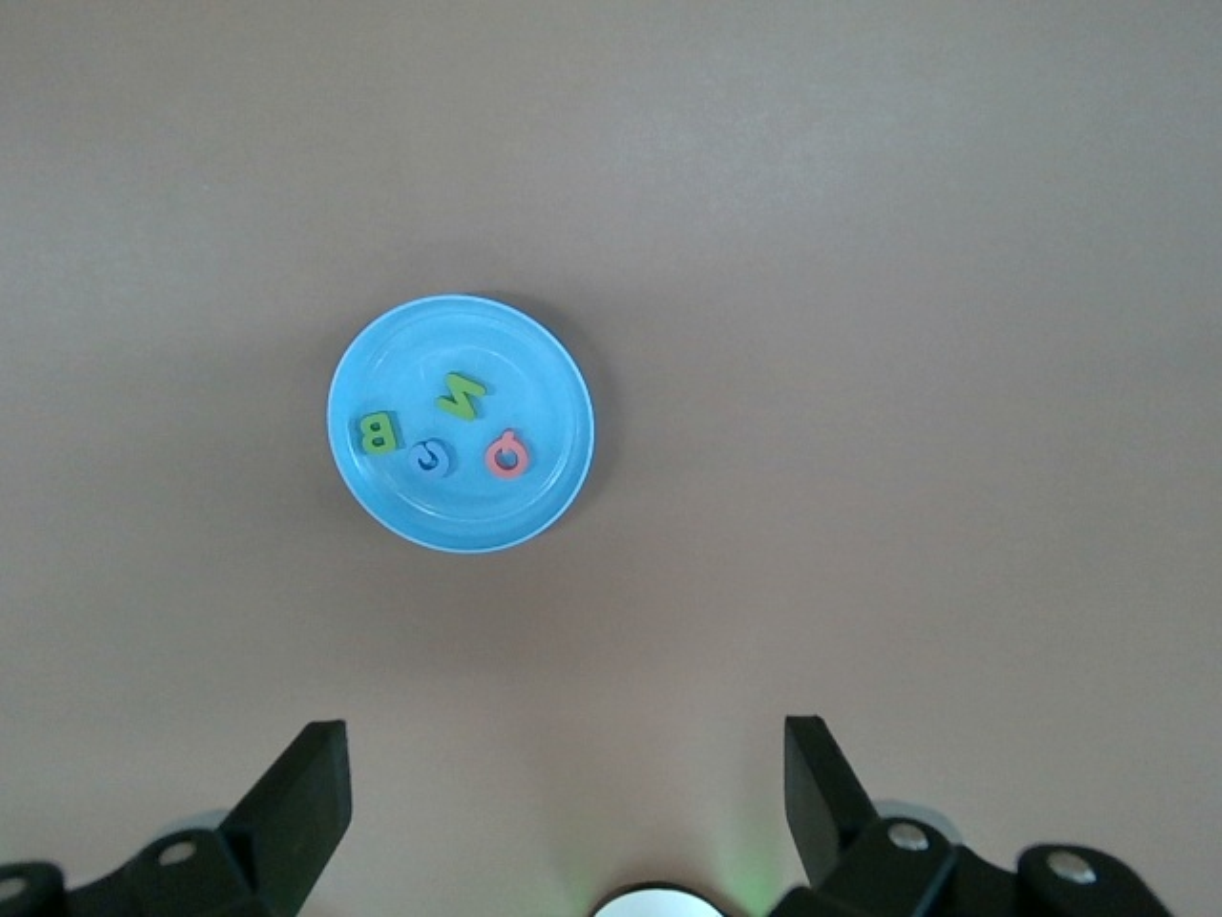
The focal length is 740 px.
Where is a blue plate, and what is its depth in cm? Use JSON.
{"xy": [461, 411], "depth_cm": 56.1}
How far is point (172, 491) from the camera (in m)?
0.597
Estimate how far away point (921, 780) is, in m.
0.666
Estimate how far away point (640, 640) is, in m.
0.628
